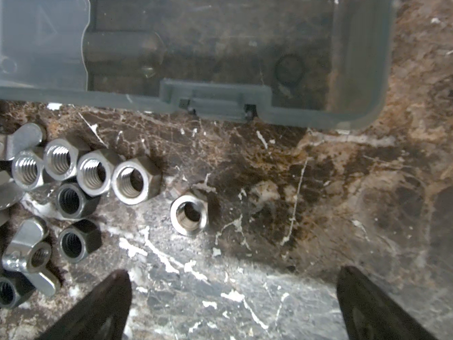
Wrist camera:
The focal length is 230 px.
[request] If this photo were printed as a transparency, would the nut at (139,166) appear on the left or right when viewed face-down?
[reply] right
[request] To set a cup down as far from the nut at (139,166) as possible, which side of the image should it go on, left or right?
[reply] right
